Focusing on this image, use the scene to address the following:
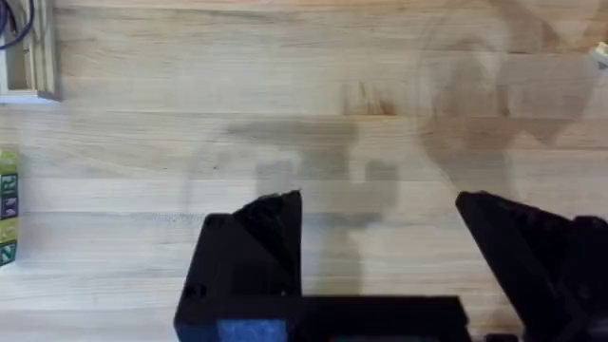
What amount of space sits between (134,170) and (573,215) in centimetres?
63.1

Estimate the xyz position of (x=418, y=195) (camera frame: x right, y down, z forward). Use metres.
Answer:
(0.168, 0.030, 0.495)

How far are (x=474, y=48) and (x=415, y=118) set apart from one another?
0.126m

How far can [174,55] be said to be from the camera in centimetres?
47.1

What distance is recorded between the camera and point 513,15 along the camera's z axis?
0.483 meters

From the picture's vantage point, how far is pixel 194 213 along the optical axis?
19.10 inches

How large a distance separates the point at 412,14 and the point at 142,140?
16.20 inches

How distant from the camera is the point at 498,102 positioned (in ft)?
1.608

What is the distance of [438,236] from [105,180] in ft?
1.559

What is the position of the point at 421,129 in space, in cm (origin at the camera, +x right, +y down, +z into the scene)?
(17.0, -6.3, 48.9)

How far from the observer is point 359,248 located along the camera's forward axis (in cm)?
49.6

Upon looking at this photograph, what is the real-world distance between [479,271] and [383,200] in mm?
177

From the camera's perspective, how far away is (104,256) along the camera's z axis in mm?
485

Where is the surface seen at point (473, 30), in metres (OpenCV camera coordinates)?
(0.240, -0.200, 0.482)

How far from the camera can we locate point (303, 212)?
0.489 metres

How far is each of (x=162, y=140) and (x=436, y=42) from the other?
403mm

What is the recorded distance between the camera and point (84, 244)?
483 millimetres

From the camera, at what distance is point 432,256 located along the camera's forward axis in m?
0.501
